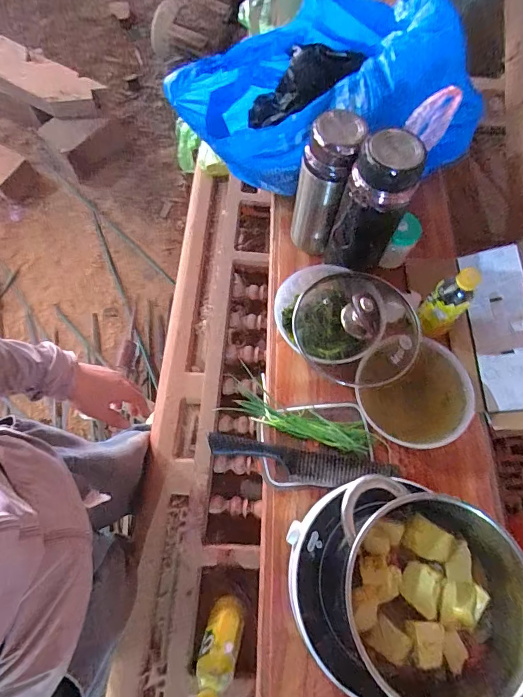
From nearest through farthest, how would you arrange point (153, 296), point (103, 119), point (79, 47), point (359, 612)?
1. point (359, 612)
2. point (153, 296)
3. point (103, 119)
4. point (79, 47)

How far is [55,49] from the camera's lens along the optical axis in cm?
218.9

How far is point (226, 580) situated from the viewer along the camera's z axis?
760 mm

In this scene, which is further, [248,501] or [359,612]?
[248,501]

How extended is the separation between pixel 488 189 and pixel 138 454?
1.372m

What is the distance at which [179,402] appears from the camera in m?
0.900

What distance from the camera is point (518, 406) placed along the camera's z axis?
0.671 metres

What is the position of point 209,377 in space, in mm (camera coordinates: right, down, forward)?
(-117, 66, 919)

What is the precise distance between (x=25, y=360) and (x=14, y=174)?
1522 millimetres

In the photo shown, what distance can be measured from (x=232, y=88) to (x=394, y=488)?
2.619 feet

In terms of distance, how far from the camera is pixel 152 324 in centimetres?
151.5

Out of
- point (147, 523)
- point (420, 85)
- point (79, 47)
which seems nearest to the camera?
point (420, 85)

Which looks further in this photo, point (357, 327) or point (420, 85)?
point (420, 85)

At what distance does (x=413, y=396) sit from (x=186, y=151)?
1.035 meters

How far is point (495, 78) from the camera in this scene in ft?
4.603

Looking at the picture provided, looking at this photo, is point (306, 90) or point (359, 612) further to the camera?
point (306, 90)

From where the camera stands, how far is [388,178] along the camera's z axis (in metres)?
0.553

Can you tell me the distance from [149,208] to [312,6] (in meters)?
1.103

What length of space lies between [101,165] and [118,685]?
1788mm

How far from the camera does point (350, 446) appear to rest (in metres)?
0.633

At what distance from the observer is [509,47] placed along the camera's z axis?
4.441 ft

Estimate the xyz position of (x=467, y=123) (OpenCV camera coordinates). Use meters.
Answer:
(0.412, -0.451, 0.822)

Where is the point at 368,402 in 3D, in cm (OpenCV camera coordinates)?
(18.2, 9.2, 69.7)
